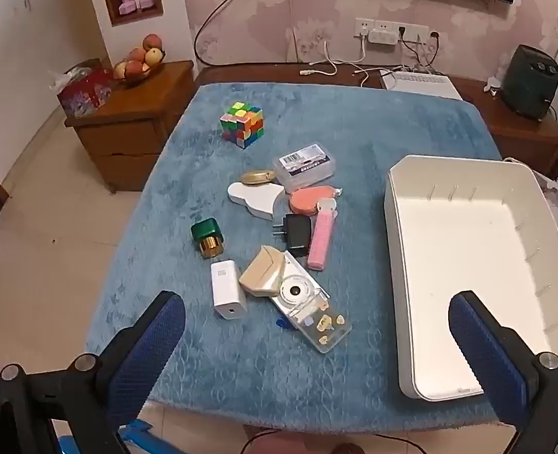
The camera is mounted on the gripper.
The actual distance between the point at (424, 44) and the point at (311, 70) is close to 53 cm.
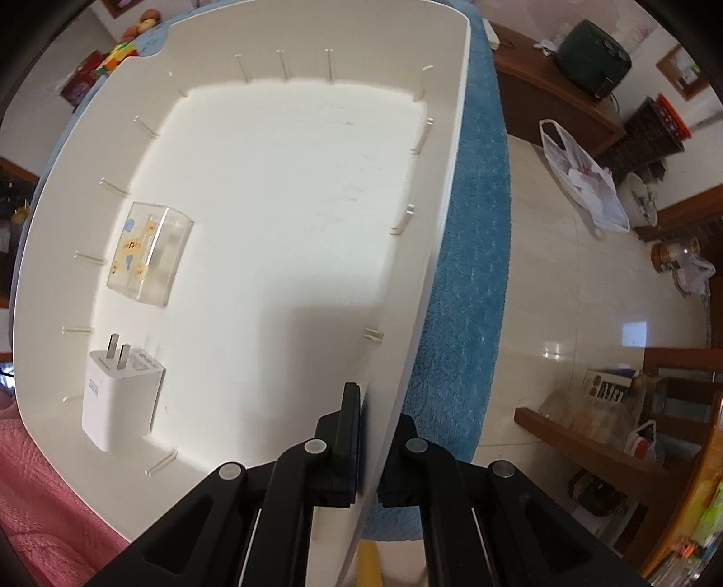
The actual distance between the point at (242, 518) and the point at (392, 428) is close to 5 cm.
